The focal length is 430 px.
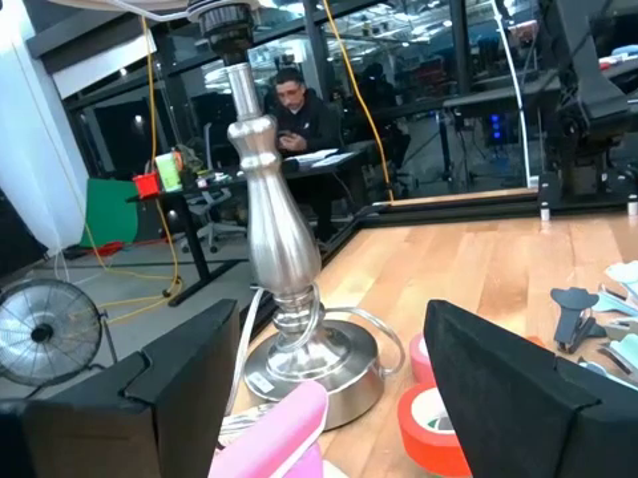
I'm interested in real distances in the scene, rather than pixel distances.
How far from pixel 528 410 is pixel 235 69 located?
30.3 centimetres

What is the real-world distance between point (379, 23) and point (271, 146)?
11.394ft

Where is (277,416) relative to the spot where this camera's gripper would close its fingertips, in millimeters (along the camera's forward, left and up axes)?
(147, 28, -87)

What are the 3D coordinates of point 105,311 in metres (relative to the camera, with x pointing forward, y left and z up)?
(3.027, 1.559, -0.529)

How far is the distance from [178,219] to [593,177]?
9.182 ft

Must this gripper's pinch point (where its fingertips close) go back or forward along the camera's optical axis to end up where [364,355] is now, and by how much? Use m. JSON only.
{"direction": "forward", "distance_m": 0.264}

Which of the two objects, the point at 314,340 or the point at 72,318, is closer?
the point at 314,340

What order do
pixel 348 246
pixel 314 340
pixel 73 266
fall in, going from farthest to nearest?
pixel 73 266 → pixel 348 246 → pixel 314 340

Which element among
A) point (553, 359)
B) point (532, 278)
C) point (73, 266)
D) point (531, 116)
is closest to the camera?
point (553, 359)

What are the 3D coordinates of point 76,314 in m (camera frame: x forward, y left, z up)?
(2.138, 1.259, -0.390)

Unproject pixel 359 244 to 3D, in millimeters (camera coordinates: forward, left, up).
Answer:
(757, -69, -11)

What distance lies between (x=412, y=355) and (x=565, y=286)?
0.220m

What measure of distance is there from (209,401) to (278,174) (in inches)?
10.69

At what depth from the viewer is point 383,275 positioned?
0.614 meters

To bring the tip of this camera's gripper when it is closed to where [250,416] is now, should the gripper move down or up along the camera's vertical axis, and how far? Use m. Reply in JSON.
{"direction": "down", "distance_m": 0.116}

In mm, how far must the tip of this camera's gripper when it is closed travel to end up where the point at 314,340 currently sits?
272

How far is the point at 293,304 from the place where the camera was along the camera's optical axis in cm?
36.2

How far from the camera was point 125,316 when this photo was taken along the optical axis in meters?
2.876

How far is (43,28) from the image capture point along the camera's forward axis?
427.7 cm

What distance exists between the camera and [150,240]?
4.613 m

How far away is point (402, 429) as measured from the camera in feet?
0.969

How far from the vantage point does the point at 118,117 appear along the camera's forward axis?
448.9 centimetres

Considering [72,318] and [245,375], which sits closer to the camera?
[245,375]

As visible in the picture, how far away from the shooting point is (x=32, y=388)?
2.118 m

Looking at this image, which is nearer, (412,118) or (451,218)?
(451,218)

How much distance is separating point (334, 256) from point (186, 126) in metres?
3.810

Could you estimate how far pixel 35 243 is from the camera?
14.633 feet
